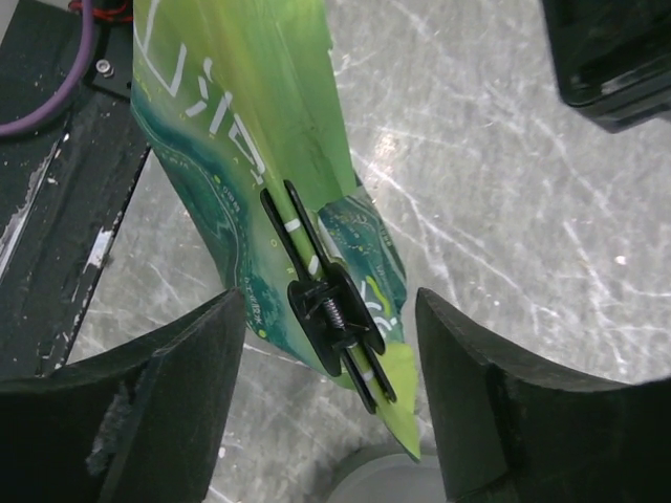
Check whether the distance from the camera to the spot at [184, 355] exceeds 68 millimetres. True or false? True.
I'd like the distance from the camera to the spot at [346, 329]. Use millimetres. Approximately 149 millimetres.
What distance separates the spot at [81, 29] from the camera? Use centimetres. Approximately 32.2 centimetres.
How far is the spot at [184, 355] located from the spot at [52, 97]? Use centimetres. Approximately 30.4 centimetres.
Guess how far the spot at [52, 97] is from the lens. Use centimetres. Approximately 30.1 centimetres.
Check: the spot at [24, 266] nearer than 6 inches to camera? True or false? False.
